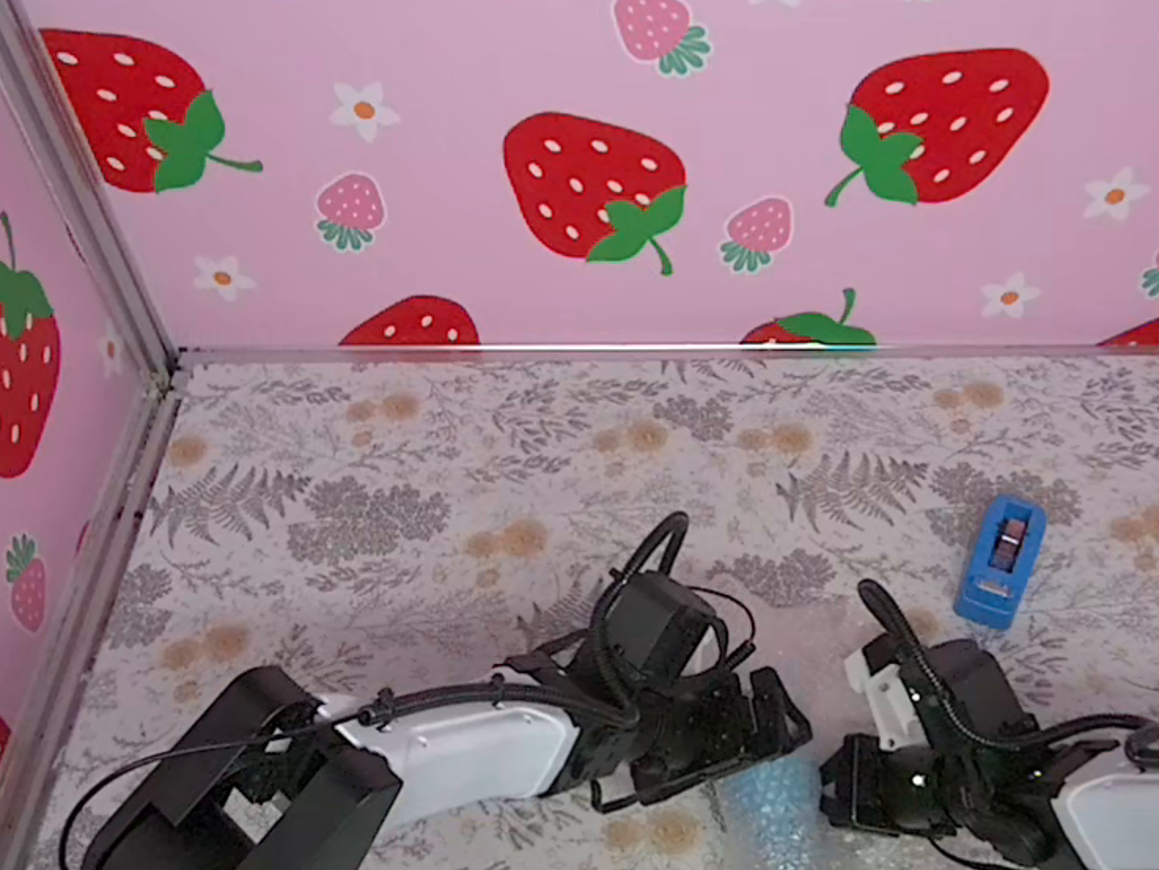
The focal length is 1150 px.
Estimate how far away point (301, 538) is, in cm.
108.7
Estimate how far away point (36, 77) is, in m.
0.99
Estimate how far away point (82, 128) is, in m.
1.05
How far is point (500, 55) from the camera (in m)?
1.02
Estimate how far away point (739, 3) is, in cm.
97.7
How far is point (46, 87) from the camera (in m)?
1.01
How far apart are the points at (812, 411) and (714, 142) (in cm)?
29.2
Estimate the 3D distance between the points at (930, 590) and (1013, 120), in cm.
44.3
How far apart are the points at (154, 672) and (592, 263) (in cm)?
57.2
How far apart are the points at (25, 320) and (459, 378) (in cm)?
41.0
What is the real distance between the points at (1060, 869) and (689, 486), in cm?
53.7
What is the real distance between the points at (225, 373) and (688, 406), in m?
0.50
